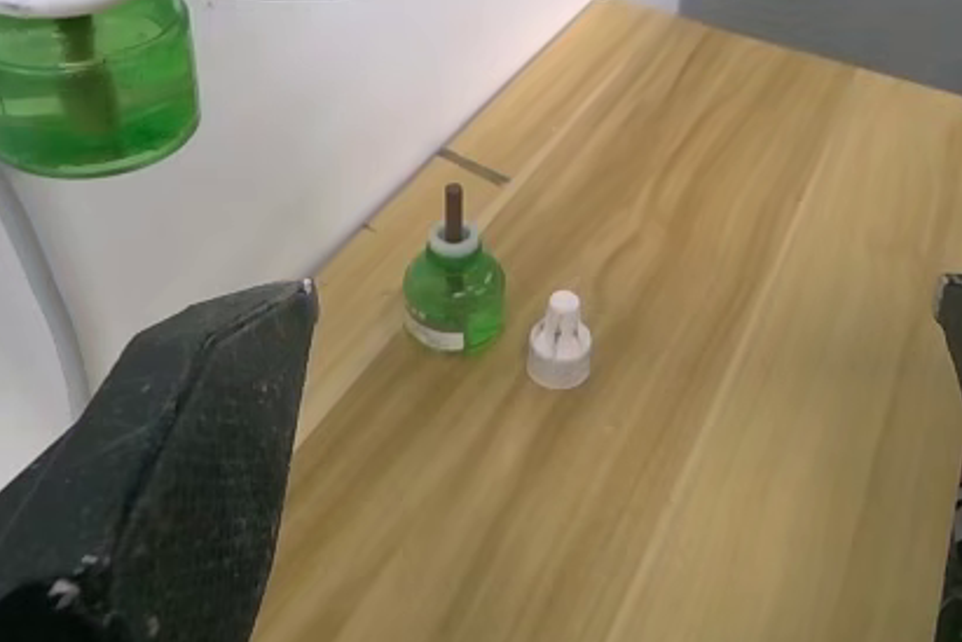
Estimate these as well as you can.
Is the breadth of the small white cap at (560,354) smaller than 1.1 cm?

No.

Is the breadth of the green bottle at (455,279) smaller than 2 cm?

No.

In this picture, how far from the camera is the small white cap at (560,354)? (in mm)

391

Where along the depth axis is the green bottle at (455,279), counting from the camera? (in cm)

39.2

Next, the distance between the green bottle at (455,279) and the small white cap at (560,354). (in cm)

5.4

